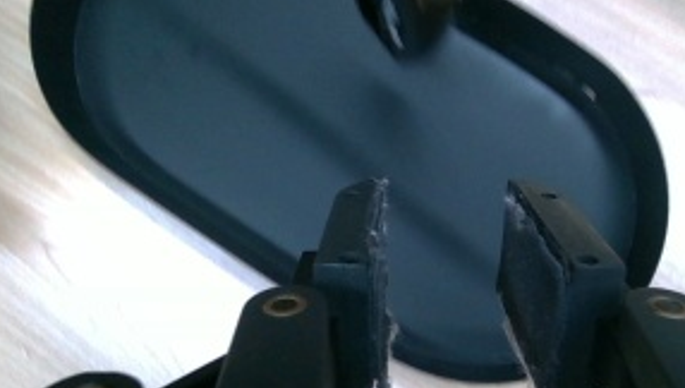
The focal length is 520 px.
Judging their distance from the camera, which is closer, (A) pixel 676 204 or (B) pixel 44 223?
(A) pixel 676 204

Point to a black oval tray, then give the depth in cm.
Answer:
[599, 99], 22.7 cm

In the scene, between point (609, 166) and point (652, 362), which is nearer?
point (652, 362)

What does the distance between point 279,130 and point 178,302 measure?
0.309ft

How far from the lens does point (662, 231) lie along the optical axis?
0.197m

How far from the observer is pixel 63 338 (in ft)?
0.853

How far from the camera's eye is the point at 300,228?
0.249m

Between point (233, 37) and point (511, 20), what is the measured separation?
0.435 feet

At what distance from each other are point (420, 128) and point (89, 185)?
0.162 metres

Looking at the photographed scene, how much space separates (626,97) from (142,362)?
248mm

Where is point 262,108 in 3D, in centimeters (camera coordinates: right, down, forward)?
(-3.8, -4.1, 25.7)

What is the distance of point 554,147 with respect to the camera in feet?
0.773

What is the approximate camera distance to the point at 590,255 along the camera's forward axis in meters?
0.073

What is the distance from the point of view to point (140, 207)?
262 mm

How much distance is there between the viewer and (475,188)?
23.9cm

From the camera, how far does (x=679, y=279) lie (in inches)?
8.76

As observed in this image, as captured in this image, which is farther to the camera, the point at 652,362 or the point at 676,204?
the point at 676,204

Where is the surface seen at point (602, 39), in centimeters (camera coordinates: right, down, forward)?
(12.5, -7.5, 24.0)
